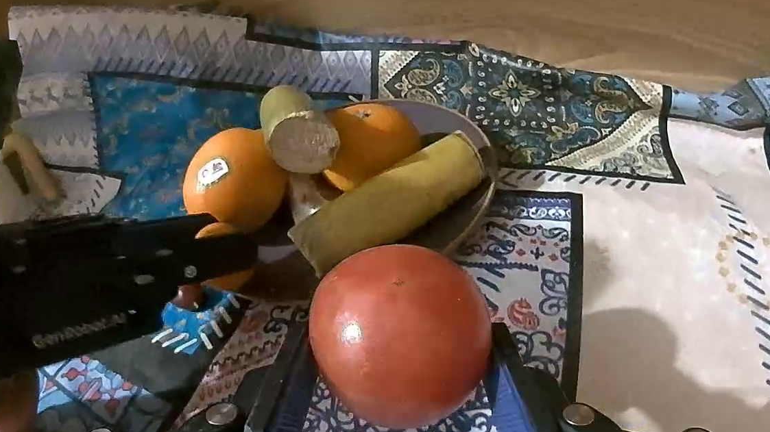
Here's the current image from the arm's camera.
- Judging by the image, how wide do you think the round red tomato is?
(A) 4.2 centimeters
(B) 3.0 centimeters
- A
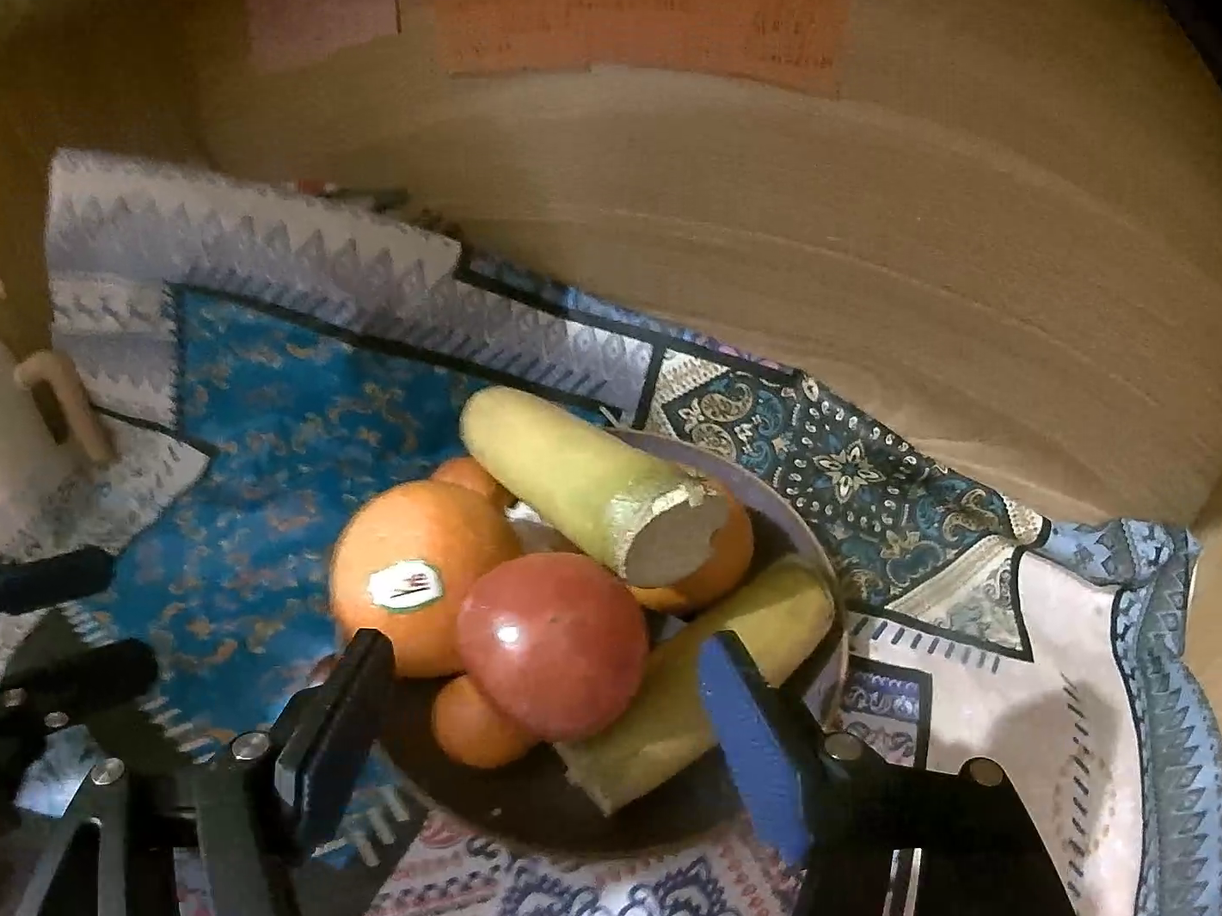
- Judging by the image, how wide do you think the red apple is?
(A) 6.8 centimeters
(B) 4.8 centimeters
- B
